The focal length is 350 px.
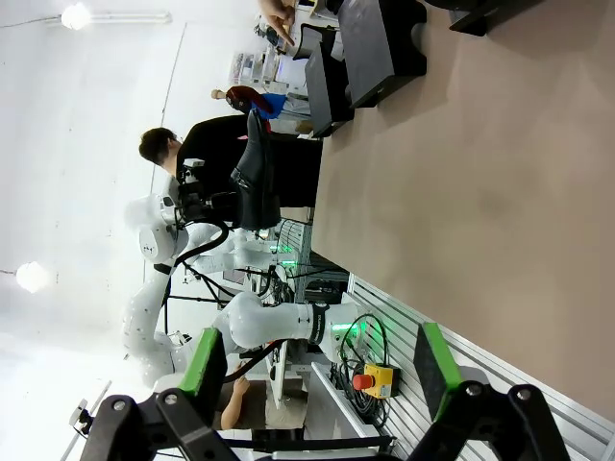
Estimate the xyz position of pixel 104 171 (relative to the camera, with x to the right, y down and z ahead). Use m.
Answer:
(-2.868, -0.926, 4.268)

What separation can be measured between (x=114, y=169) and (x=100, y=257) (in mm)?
1251

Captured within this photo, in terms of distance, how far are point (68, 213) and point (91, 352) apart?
6.414ft

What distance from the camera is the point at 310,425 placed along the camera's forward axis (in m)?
1.147

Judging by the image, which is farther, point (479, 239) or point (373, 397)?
point (373, 397)

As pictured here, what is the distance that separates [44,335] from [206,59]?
4.840 m

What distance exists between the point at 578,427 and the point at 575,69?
405 mm

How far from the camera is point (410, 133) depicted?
0.574 meters

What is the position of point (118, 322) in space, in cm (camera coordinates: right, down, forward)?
(-267.3, 119.7, 432.1)

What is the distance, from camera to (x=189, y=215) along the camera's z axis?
2.648ft

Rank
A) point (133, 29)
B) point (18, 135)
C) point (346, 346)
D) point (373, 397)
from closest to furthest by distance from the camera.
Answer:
point (373, 397) → point (346, 346) → point (18, 135) → point (133, 29)

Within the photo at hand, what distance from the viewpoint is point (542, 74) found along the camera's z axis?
0.277 meters

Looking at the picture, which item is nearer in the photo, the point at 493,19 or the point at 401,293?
the point at 493,19

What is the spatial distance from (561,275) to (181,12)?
5.968m

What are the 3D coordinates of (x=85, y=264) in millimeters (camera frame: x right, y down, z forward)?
(-3124, 382, 4181)

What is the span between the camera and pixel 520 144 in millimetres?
316

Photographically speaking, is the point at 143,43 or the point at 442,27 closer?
the point at 442,27

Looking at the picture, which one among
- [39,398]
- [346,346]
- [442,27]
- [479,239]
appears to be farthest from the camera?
[39,398]

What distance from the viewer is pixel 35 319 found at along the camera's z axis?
12.820 ft

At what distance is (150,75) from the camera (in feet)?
14.613

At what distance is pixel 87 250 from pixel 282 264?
11.879ft

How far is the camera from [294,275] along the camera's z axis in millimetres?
2016

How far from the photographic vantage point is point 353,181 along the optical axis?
855 millimetres
